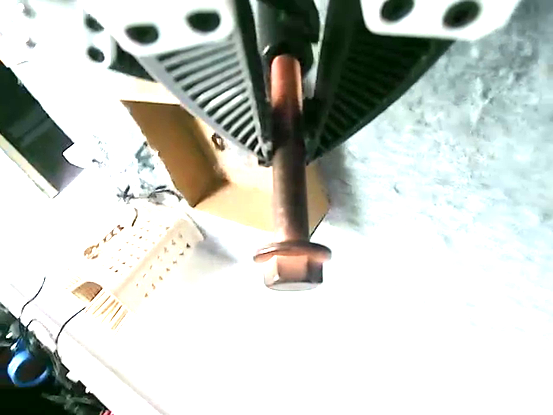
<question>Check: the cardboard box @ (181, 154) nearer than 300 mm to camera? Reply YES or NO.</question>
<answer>NO</answer>
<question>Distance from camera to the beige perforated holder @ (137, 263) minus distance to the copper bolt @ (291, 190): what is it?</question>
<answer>about 421 mm</answer>
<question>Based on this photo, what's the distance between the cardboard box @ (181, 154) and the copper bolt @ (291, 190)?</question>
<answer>about 312 mm</answer>
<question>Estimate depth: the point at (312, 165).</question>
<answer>about 321 mm</answer>
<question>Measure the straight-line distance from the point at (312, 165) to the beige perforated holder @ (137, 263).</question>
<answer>about 316 mm</answer>
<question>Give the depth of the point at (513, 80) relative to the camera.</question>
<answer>about 194 mm</answer>
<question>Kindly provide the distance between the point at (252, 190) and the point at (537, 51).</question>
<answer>about 279 mm</answer>
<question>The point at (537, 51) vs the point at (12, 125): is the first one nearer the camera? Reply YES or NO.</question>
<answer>YES</answer>
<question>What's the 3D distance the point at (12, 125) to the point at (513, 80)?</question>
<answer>about 1036 mm</answer>
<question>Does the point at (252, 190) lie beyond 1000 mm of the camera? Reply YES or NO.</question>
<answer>NO</answer>
